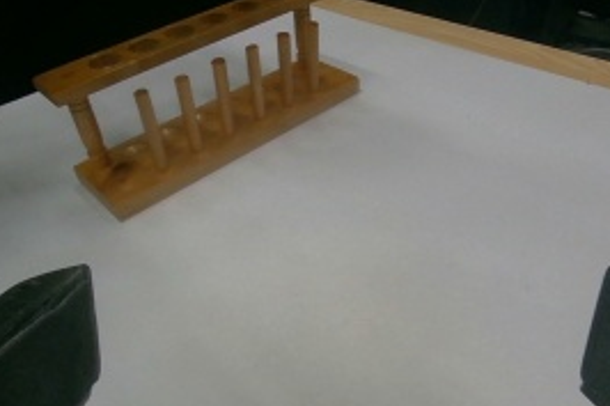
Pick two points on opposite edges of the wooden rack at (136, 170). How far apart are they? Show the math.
Real span: about 20.6 cm
Opposite edges: (86, 145), (318, 35)
Span in pixels = sqrt((318 - 86)^2 + (145 - 35)^2) = 257 px
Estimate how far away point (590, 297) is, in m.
0.267
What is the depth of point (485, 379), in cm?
23.8
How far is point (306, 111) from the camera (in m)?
0.408
